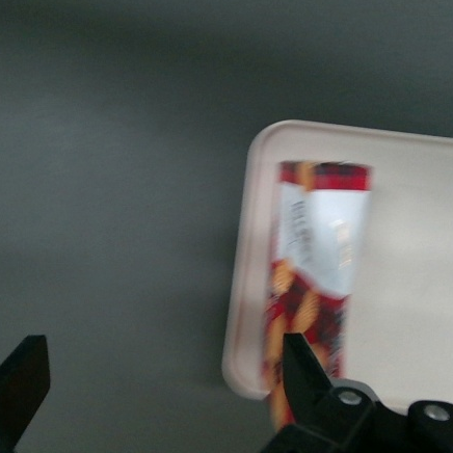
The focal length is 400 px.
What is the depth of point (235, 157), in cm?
38.1
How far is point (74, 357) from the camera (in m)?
0.39
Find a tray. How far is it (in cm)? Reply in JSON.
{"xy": [438, 297], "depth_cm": 38.7}
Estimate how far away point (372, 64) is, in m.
0.38
